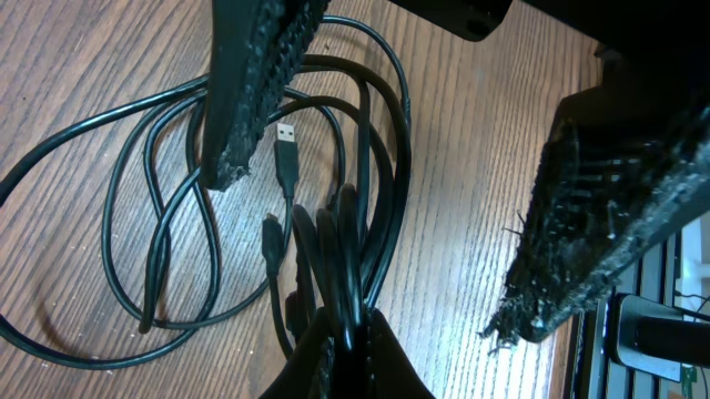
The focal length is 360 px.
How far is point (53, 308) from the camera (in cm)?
19.1
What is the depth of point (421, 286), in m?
0.24
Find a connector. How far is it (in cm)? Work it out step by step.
Pixel: (284, 145)
Edge pixels: (286, 124), (286, 197)
Span in pixels = 197 - 124 = 73 px
Real span ≈ 4.9 cm
Depth = focal length · real span / span in pixels = 360 · 4.9 / 73 = 24.2 cm
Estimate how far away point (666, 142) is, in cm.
6.8
